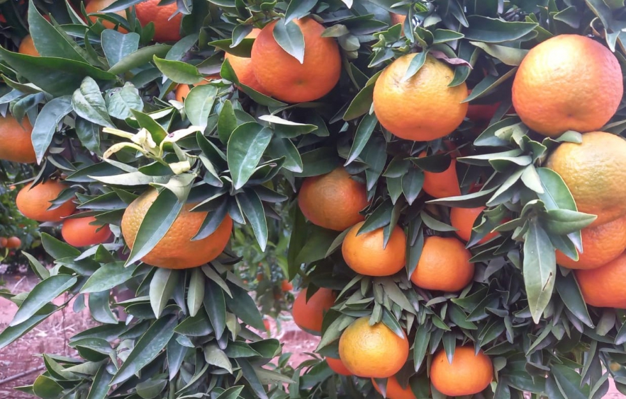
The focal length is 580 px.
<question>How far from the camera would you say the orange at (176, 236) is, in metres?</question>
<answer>It's roughly 0.396 m from the lens.</answer>
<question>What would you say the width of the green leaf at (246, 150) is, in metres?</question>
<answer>Around 0.024 m, I'd say.</answer>
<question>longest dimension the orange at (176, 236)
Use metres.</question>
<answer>It measures roughly 0.072 m.</answer>
